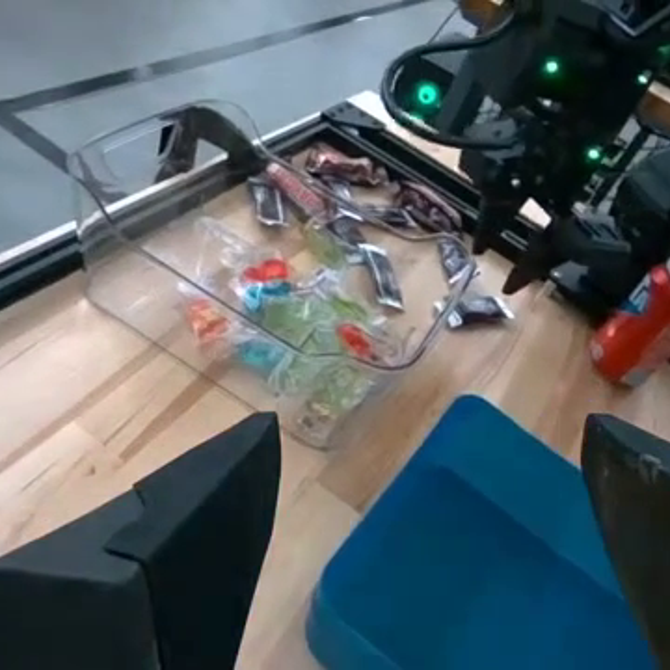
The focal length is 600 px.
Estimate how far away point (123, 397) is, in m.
0.394
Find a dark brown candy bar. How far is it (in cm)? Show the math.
Pixel: (430, 211)
Edges: (400, 184), (454, 232)
Size in pixels = sqrt((454 - 400)^2 + (232 - 184)^2) = 72 px
Physical size: about 8.4 cm
Depth = focal length * physical size / size in pixels = 600 * 8.4 / 72 = 70.0 cm
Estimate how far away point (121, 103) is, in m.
2.182
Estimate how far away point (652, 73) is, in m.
0.411
